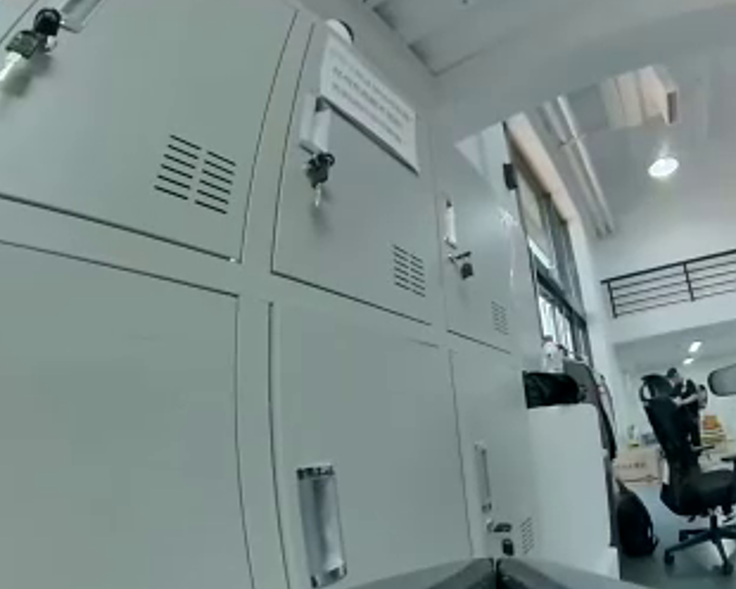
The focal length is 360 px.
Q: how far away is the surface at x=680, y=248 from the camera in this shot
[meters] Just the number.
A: 5.160
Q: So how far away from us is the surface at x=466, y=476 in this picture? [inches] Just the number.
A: 18.3
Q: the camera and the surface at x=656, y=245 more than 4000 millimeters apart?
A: Yes.
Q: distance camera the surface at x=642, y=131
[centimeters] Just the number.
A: 457.5
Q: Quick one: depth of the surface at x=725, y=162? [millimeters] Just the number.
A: 4508
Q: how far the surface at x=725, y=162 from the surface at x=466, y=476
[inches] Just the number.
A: 310.0
